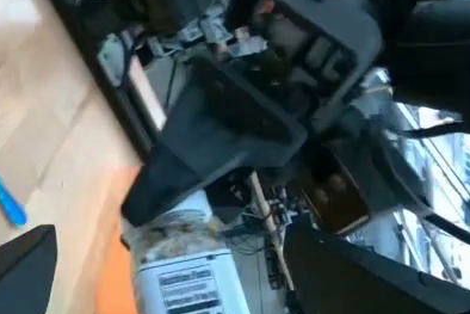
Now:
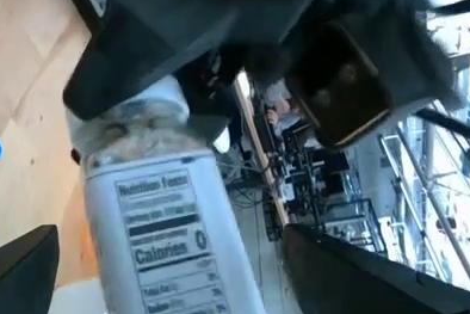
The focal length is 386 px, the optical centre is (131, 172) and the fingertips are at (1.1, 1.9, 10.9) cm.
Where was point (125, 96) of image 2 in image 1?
[166, 209]
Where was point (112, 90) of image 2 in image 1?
[157, 205]
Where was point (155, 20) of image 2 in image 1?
[188, 153]
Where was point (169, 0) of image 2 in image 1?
[196, 132]
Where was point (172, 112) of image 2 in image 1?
[199, 218]
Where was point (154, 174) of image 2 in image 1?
[186, 269]
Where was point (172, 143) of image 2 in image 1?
[200, 244]
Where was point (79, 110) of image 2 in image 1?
[131, 219]
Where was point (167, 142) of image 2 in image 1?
[196, 243]
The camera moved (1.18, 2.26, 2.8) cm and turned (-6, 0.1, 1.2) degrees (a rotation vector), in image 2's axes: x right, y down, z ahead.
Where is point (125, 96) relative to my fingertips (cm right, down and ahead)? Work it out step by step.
In image 1: (166, 209)
Lens distortion: small
Corrected for the turn = (166, 209) rotated by (6, -0.1, -1.2) degrees = (166, 168)
Disparity in y = 168 - 96 = 72 px
Pixels from centre = 168 - 172 = -4 px
Depth = (focal length × move down - pixels from centre × move ahead) / disparity = (386 × 2.26 - (-4) × 2.8) / 72 = (872.36 - (-11.2)) / 72 = 883.56 / 72 = 12.3 cm
Right of the camera = (x - centre x) × depth / focal length = (125 - 131) × 12.3 / 386 = -0.2 cm
Down from the camera = (y - centre y) × depth / focal length = (96 - 172) × 12.3 / 386 = -2.4 cm
Offset = (right, down, depth) - fingertips = (-0.2, -2.4, 12.3) - (1.1, 1.9, 10.9) = (-1.3, -4.3, 1.4) cm
If I closed now, would that point be between the fingertips? no
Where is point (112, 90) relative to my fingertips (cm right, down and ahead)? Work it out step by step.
In image 1: (157, 205)
Lens distortion: small
Corrected for the turn = (157, 205) rotated by (6, -0.1, -1.2) degrees = (156, 164)
Disparity in y = 164 - 90 = 74 px
Pixels from centre = 164 - 172 = -8 px
Depth = (focal length × move down - pixels from centre × move ahead) / disparity = (386 × 2.26 - (-8) × 2.8) / 74 = (872.36 - (-22.4)) / 74 = 894.76 / 74 = 12.1 cm
Right of the camera = (x - centre x) × depth / focal length = (112 - 131) × 12.1 / 386 = -0.6 cm
Down from the camera = (y - centre y) × depth / focal length = (90 - 172) × 12.1 / 386 = -2.6 cm
Offset = (right, down, depth) - fingertips = (-0.6, -2.6, 12.1) - (1.1, 1.9, 10.9) = (-1.7, -4.5, 1.2) cm
If I closed now, would that point be between the fingertips? no
